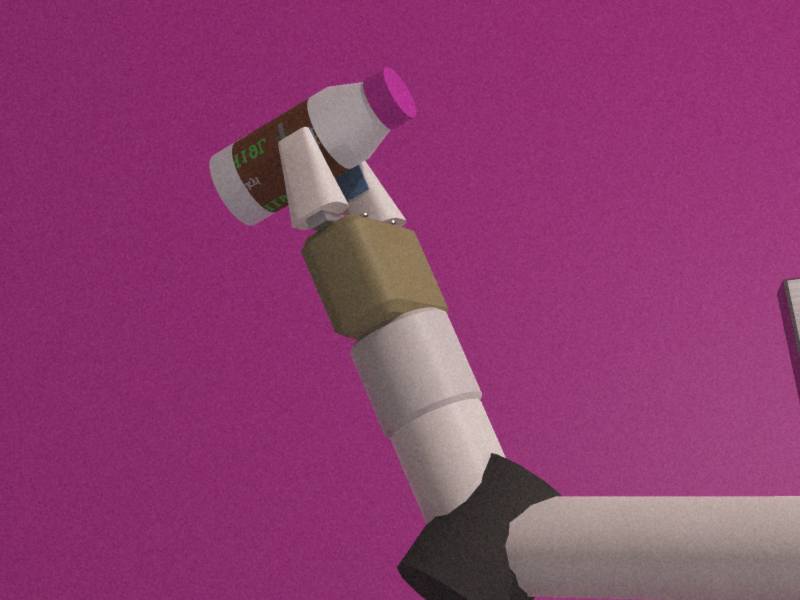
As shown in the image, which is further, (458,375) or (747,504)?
(458,375)

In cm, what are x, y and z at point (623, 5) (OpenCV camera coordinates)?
(23.1, -30.5, 228.5)

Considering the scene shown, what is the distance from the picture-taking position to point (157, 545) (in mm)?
2086

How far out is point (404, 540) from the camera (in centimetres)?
208.7

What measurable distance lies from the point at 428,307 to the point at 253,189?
0.12m

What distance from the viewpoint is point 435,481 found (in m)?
1.09

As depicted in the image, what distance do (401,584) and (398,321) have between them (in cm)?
99.8

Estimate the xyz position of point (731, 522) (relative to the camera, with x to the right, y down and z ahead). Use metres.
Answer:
(0.153, 0.103, 1.021)

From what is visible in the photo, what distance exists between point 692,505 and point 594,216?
46.43 inches

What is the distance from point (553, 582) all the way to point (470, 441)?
0.08 metres

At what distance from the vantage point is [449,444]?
1.09m

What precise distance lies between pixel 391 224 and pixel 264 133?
0.269ft

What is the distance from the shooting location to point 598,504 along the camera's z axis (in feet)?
3.49

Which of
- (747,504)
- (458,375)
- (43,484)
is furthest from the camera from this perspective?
(43,484)

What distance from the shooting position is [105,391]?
2139mm

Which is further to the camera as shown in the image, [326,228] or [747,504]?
[326,228]

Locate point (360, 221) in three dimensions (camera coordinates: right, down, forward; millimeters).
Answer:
(-20, -39, 1110)

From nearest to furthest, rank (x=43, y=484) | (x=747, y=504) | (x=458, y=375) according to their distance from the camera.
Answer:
1. (x=747, y=504)
2. (x=458, y=375)
3. (x=43, y=484)

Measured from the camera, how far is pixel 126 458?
211.6 cm

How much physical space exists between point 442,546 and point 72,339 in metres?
1.14

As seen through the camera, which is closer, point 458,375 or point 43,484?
point 458,375

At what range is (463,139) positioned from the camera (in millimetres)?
2232

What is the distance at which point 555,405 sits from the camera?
6.999 feet
